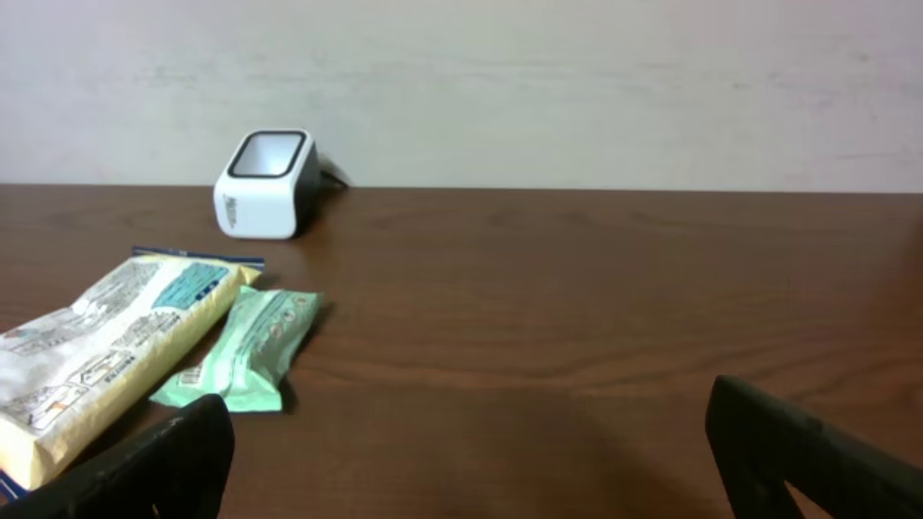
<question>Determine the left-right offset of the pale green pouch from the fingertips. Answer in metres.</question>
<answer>0.132 meters left</answer>
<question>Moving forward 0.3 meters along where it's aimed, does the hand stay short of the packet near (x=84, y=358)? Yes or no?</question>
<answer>no</answer>
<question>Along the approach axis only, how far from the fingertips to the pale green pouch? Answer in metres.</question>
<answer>around 0.157 meters</answer>
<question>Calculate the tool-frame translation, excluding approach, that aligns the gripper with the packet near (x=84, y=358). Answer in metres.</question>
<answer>0.235 meters left; 0.107 meters down</answer>
